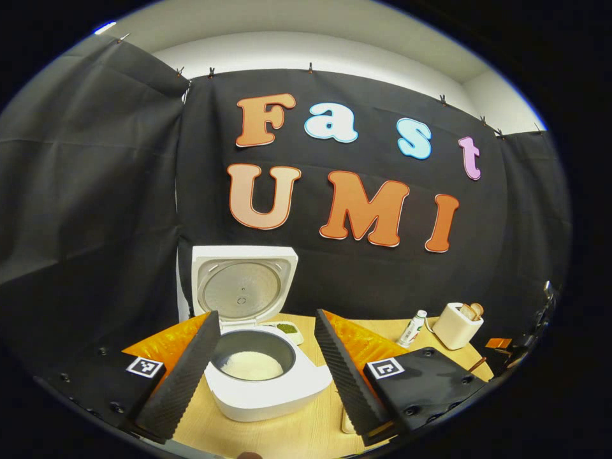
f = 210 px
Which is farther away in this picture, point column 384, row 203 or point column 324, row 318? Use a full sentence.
Measured from the camera, the farther of point column 384, row 203 and point column 324, row 318 is point column 384, row 203.
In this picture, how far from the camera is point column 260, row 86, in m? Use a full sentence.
From where the picture was taken, point column 260, row 86 is about 0.786 meters away.
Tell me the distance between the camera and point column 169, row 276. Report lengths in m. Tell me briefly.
Point column 169, row 276 sits 0.776 meters from the camera.
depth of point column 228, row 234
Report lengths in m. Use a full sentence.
The z-distance from the camera to point column 228, row 234 is 0.877 meters.
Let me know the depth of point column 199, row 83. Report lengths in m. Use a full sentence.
The z-distance from the camera to point column 199, row 83 is 0.765 meters.
